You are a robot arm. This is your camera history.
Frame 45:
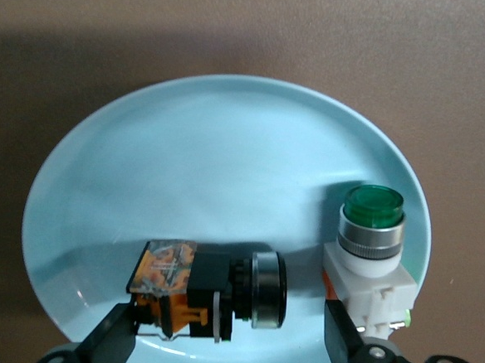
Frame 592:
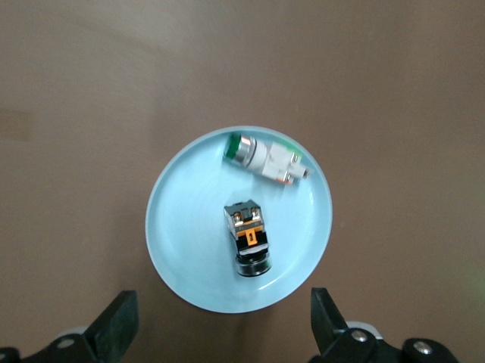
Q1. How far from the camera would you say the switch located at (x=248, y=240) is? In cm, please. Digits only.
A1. 26.8

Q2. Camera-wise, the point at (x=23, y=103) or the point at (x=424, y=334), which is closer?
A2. point at (x=23, y=103)

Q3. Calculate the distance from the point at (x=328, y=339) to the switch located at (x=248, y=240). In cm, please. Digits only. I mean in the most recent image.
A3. 15.4

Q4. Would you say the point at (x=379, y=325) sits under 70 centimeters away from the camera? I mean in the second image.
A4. Yes.

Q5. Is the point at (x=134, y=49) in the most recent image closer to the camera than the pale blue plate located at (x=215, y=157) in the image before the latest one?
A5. No.

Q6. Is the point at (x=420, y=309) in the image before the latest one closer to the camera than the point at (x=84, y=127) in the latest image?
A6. Yes.

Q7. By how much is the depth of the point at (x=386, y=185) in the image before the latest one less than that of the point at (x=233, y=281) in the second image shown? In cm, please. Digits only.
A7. 16.0

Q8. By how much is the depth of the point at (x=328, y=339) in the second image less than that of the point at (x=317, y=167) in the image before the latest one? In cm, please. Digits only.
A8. 2.3

